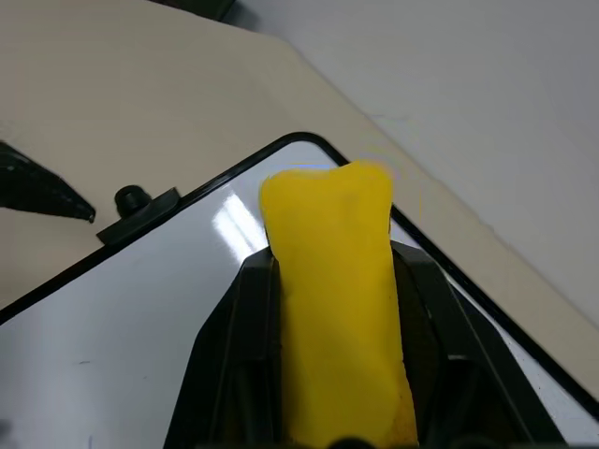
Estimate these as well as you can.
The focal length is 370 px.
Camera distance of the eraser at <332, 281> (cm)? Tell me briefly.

The eraser at <332, 281> appears at a camera distance of 8.4 cm.

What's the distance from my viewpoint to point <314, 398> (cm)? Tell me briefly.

The camera is separated from point <314, 398> by 7.3 cm.

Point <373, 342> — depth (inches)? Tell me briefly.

Point <373, 342> has a depth from the camera of 3.0 in.

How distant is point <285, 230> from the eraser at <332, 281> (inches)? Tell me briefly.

The direct distance between the eraser at <332, 281> and point <285, 230> works out to 0.7 in.

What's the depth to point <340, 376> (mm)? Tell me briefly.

The depth of point <340, 376> is 74 mm.

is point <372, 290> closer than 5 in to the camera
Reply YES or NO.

YES

